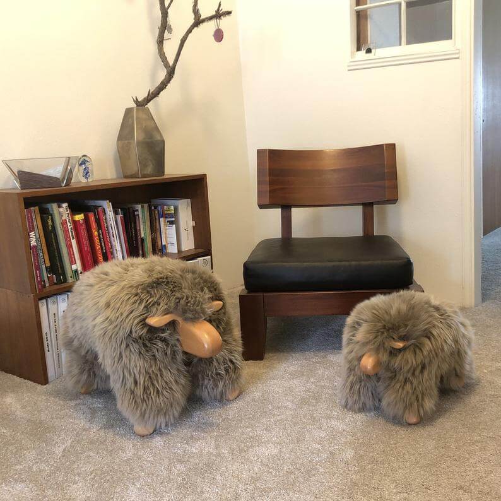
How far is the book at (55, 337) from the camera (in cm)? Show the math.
Edges: (51, 296), (60, 376)
Physical size ~ 26.8 cm
Size in the image = sqrt((60 - 51)**2 + (376 - 296)**2) = 81 px
Focal length ~ 530 px
Depth = focal length * physical size / size in the image = 530 * 26.8 / 81 = 175.4 cm
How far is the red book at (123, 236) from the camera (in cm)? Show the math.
Edges: (118, 209), (126, 258)
Physical size ~ 18.6 cm
Size in the image = sqrt((126 - 118)**2 + (258 - 209)**2) = 50 px
Depth = focal length * physical size / size in the image = 530 * 18.6 / 50 = 197.2 cm
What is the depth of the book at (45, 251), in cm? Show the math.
Edges: (38, 207), (50, 285)
Physical size ~ 26.0 cm
Size in the image = sqrt((50 - 38)**2 + (285 - 207)**2) = 79 px
Depth = focal length * physical size / size in the image = 530 * 26.0 / 79 = 174.4 cm
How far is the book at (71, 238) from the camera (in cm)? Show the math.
Edges: (64, 203), (78, 275)
Physical size ~ 25.1 cm
Size in the image = sqrt((78 - 64)**2 + (275 - 203)**2) = 73 px
Depth = focal length * physical size / size in the image = 530 * 25.1 / 73 = 182.2 cm
